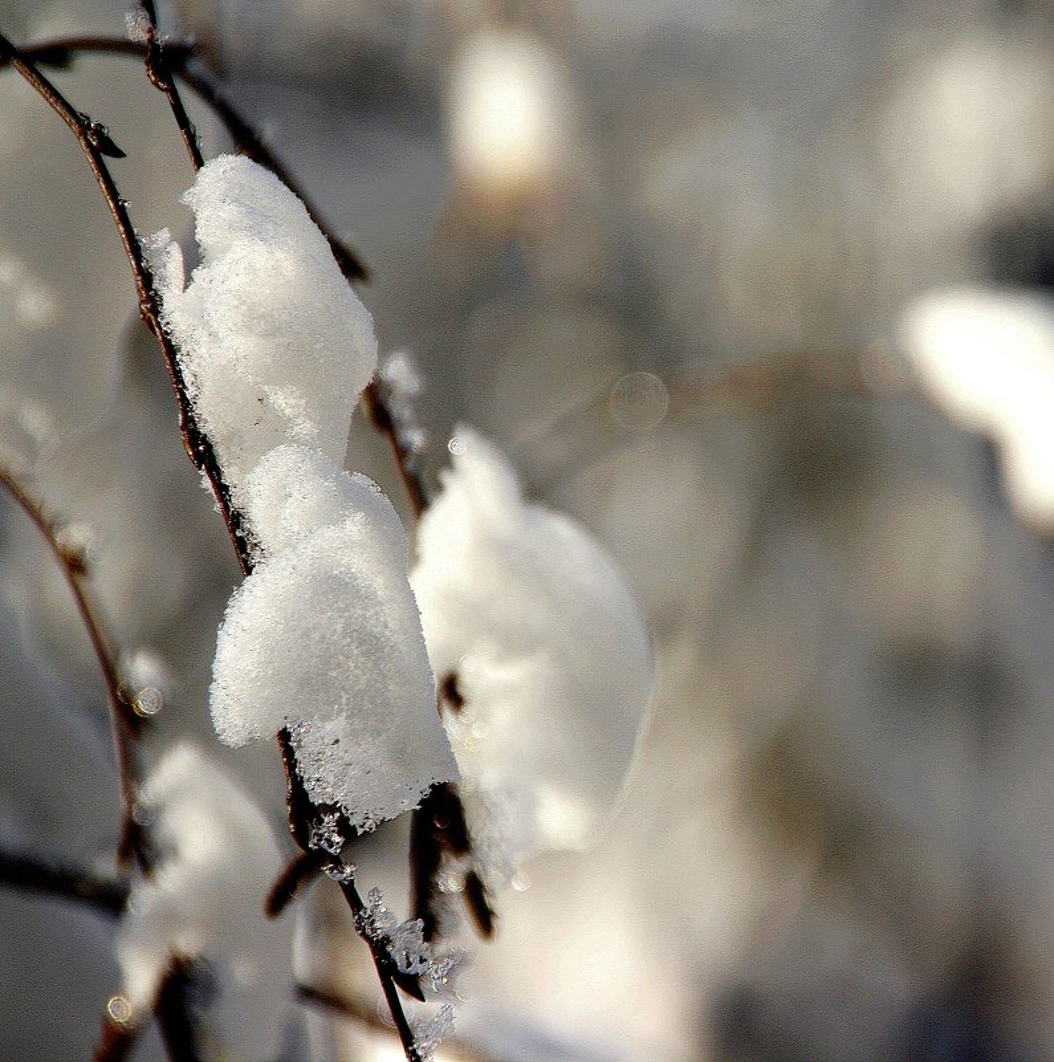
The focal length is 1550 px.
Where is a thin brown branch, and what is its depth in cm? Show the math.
Position in the image: (218, 109)
Edges: (58, 37), (366, 271)
Span in pixels = sqrt((366 - 58)^2 + (271 - 37)^2) = 387 px
Physical span ≈ 4.6 cm
Depth = focal length * physical span / span in pixels = 1550 * 4.6 / 387 = 18.4 cm
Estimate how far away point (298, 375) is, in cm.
15.5
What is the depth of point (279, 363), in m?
0.15
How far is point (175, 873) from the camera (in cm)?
22.3
